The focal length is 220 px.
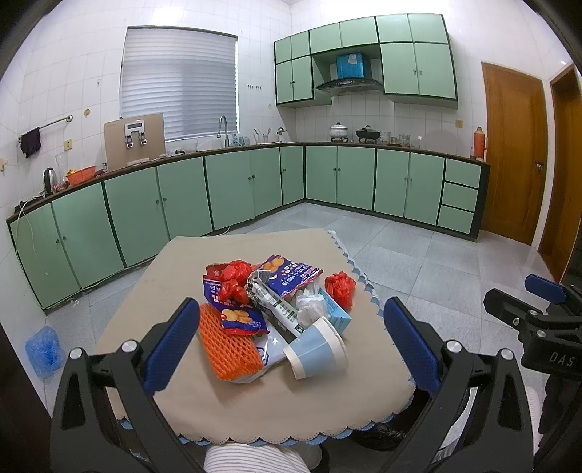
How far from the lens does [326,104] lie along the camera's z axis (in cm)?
270.7

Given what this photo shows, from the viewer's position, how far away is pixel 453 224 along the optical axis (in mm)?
1772

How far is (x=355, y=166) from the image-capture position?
7.466 ft

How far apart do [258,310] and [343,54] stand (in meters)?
2.958

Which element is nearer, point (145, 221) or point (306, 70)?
point (145, 221)

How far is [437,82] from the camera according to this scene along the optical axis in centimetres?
141.8

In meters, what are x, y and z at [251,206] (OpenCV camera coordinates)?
(-0.419, -0.323, 2.203)

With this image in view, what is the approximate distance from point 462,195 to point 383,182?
0.838 metres

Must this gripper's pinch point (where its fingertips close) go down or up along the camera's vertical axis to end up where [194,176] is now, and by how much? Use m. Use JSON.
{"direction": "up", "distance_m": 0.543}

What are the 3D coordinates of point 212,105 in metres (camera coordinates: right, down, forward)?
(-0.889, -1.477, 2.054)

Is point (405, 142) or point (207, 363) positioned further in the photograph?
point (405, 142)

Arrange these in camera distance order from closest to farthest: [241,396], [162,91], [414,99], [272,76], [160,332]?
[160,332] < [241,396] < [162,91] < [414,99] < [272,76]

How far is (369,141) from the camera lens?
2.318m

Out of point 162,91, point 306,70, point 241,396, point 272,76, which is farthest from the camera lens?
point 272,76

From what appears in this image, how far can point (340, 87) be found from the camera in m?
2.153

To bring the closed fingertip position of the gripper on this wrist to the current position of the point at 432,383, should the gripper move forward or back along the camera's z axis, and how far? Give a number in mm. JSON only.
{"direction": "back", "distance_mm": 73}

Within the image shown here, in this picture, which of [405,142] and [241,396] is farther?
[405,142]

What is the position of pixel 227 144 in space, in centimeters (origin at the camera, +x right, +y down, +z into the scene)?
(-72.1, -103.3, 224.2)

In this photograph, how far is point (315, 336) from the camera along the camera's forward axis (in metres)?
0.277

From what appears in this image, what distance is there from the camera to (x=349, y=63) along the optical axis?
2003 mm

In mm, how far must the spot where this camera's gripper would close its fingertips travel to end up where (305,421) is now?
206

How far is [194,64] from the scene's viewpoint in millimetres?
1683

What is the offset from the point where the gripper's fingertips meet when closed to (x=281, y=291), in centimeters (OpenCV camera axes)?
(-1.9, 5.2, 23.3)

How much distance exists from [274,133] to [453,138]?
231.9 cm

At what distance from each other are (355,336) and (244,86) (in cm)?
291.7

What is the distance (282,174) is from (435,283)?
74.80 inches

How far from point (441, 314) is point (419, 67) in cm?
221.2
